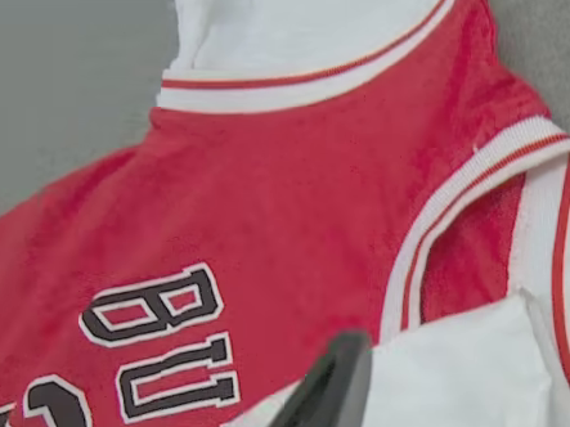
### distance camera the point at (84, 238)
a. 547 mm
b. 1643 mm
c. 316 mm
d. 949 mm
c

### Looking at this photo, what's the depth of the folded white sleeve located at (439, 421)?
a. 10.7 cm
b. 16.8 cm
b

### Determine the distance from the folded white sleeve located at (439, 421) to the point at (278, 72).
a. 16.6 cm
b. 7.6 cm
a

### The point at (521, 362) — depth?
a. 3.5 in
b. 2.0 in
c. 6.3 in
c

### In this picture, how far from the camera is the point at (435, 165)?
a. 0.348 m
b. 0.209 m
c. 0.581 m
b

